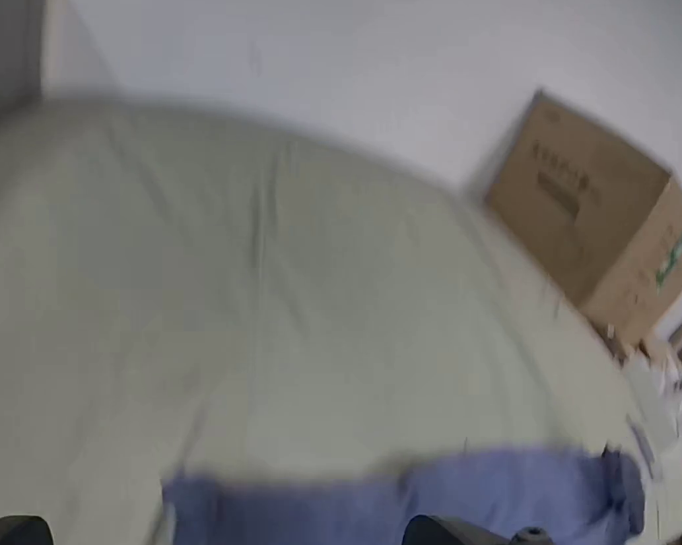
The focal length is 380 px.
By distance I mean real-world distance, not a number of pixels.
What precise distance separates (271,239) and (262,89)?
733 mm

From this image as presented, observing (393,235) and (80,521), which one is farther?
(393,235)

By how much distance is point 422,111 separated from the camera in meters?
1.171

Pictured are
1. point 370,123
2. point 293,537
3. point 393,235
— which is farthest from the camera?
point 370,123

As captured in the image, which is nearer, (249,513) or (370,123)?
(249,513)

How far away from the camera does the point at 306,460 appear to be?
0.258 meters

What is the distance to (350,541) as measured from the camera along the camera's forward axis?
213 millimetres

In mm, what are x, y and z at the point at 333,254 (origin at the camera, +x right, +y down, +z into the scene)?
(-9, -25, 518)

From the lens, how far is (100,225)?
36.6 cm

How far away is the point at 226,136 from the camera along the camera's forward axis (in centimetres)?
76.8

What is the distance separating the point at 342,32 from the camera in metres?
0.969

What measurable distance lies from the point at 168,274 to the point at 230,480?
21.7cm

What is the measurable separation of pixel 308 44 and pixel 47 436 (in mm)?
1102

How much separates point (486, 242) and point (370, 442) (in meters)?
0.757

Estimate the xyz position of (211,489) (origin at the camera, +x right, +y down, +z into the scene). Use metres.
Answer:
(-0.079, 0.141, 0.204)

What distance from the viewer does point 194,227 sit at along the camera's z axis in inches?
17.10

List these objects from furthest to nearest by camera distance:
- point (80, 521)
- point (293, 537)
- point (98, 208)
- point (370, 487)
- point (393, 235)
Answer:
1. point (393, 235)
2. point (98, 208)
3. point (370, 487)
4. point (293, 537)
5. point (80, 521)

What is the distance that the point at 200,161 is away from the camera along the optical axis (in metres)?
0.604

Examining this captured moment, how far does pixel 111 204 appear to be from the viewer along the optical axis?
407mm

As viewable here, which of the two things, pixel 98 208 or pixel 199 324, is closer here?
pixel 199 324

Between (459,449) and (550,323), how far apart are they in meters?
0.527

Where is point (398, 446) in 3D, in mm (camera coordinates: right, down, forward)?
(58, 149, 310)

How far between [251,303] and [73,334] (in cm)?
17.5
